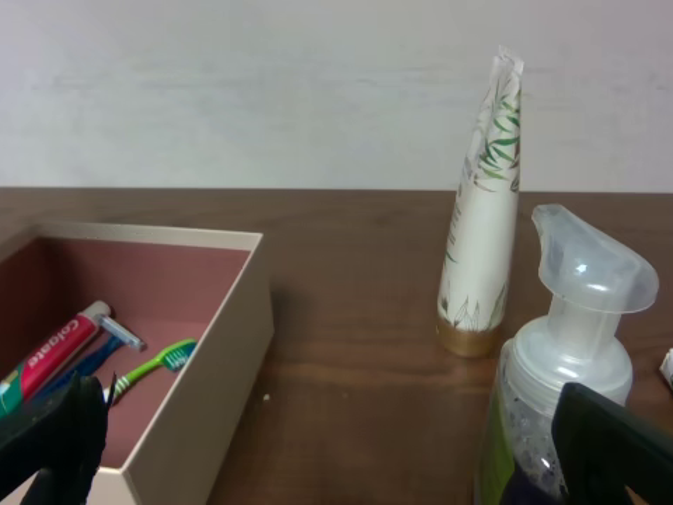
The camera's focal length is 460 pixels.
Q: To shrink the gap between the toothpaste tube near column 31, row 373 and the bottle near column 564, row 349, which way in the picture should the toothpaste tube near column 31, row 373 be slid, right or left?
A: Right
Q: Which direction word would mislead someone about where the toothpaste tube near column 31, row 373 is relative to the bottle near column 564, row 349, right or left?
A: Right
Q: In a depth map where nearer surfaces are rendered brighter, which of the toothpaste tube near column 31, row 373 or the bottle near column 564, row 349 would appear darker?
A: The toothpaste tube
